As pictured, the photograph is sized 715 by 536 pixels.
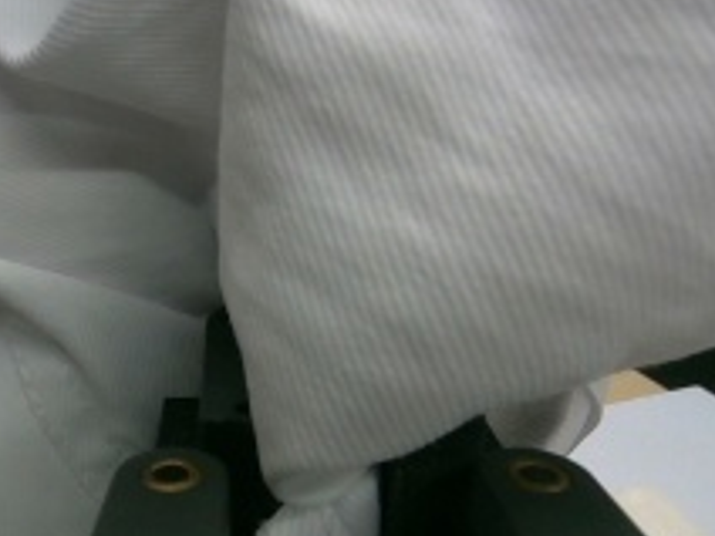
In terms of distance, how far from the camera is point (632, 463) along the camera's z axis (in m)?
0.607

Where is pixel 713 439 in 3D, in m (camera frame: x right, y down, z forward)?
(0.307, 0.152, 0.682)

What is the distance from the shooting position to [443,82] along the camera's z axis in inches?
2.71

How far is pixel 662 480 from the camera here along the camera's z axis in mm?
595

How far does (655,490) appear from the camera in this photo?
57.8 cm

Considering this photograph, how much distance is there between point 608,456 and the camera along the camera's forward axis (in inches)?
23.84

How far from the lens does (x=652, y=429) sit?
670mm

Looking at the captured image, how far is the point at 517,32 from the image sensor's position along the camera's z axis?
70 mm

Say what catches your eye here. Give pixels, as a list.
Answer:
- shirt (379, 210)

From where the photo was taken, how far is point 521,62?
7.0cm
